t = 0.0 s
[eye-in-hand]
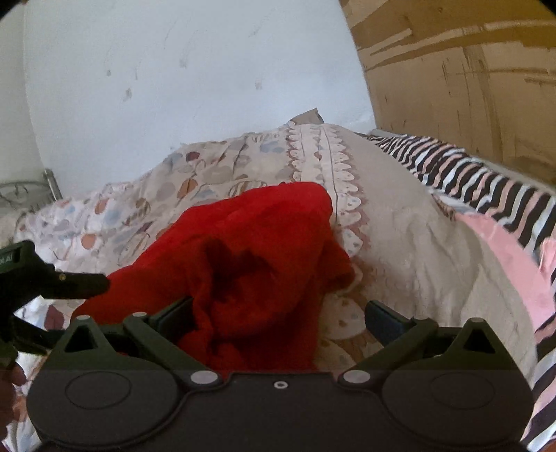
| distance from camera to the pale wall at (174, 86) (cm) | 123.7 |
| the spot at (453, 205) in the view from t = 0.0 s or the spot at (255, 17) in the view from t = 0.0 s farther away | spot at (255, 17) in the view from t = 0.0 s |
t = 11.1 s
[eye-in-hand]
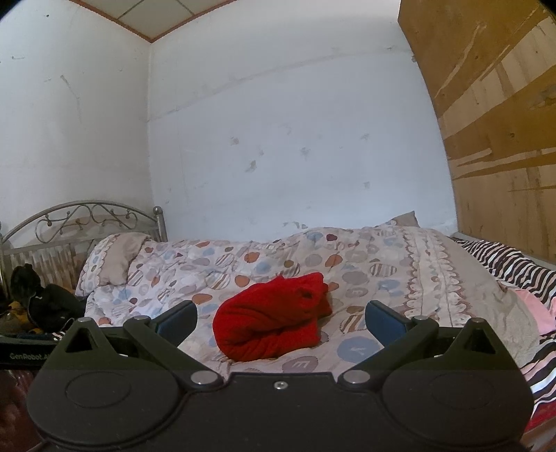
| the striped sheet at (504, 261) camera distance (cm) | 55.6 |
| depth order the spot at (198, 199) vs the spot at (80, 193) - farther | spot at (198, 199) |
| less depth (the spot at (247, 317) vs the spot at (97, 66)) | spot at (247, 317) |
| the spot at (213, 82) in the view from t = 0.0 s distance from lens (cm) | 124.5 |
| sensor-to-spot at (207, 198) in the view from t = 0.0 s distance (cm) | 50.3 |
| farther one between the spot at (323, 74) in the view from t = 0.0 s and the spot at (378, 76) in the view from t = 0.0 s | spot at (323, 74) in the view from t = 0.0 s |
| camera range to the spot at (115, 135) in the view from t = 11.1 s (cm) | 167.9 |
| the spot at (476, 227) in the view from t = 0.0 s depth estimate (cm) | 23.6 |
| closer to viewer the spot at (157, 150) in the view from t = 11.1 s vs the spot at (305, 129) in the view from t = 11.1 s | spot at (305, 129) in the view from t = 11.1 s |
